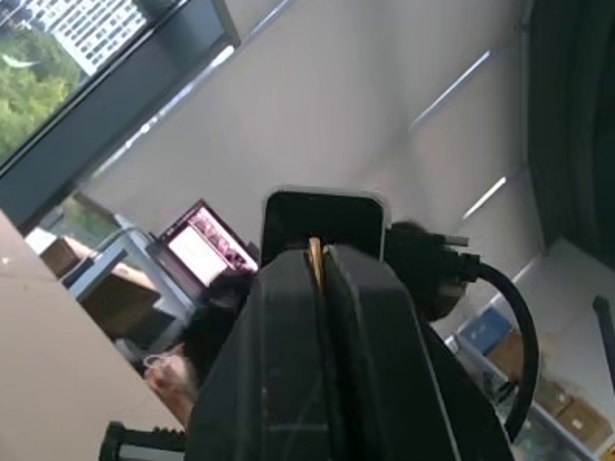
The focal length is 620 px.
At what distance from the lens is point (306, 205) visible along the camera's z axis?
21.5 cm

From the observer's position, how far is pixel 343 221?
0.700ft

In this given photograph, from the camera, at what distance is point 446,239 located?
8.52 inches

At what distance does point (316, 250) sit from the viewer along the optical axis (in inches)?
3.76

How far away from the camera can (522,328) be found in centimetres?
22.6

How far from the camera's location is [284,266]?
85 mm

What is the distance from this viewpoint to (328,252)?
9.0 centimetres
